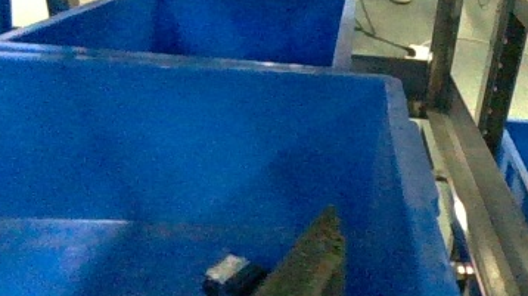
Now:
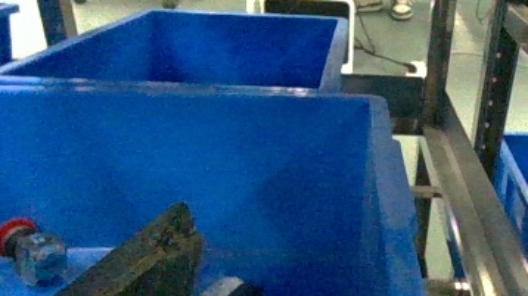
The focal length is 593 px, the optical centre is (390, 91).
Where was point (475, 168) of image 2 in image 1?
[481, 153]
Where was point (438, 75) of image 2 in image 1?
[443, 60]
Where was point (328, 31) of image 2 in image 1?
[335, 10]
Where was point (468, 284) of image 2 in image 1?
[473, 268]
